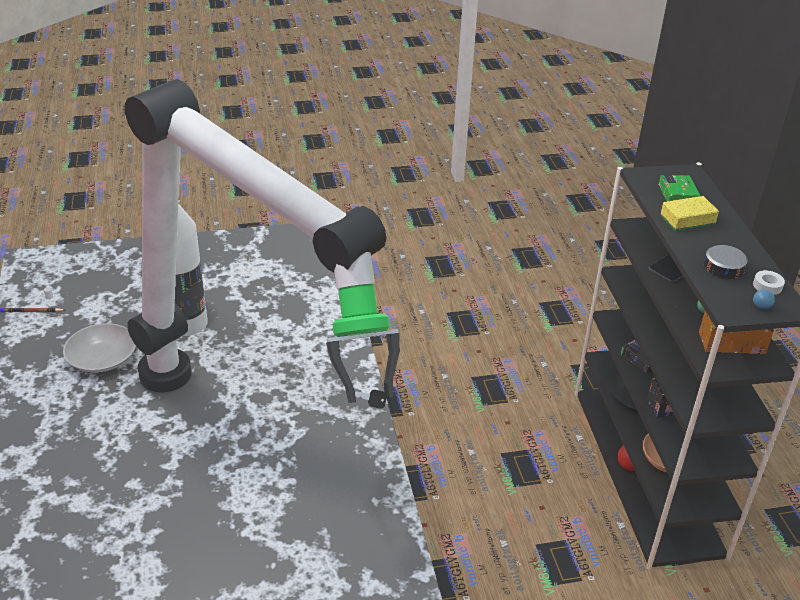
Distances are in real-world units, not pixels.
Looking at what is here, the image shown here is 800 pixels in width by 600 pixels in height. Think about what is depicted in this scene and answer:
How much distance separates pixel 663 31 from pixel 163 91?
2534 mm

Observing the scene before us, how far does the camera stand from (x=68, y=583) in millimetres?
1491

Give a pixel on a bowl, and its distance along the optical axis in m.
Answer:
(99, 347), 1.917 m

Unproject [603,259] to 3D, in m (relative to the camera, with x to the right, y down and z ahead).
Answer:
(0.538, -0.107, 2.567)

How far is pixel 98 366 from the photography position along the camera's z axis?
6.147 feet

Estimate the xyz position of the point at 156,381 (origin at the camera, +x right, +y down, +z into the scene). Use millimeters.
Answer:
(-453, 152, 1806)

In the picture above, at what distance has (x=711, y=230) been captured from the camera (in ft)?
7.20

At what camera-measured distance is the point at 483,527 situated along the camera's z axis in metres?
2.48

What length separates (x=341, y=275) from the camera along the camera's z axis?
1.41 m

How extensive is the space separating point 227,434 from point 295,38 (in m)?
3.49

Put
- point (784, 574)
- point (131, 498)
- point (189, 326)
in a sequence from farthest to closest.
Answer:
point (784, 574) → point (189, 326) → point (131, 498)

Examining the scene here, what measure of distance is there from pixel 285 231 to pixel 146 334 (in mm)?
598

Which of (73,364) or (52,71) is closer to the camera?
(73,364)

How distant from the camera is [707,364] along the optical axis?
1980 millimetres

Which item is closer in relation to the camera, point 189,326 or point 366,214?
point 366,214

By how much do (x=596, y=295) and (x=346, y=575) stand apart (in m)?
1.36

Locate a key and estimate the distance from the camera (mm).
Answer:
(374,398), 1423 mm

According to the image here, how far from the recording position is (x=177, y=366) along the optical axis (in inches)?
72.21

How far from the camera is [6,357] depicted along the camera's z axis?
1.89 m
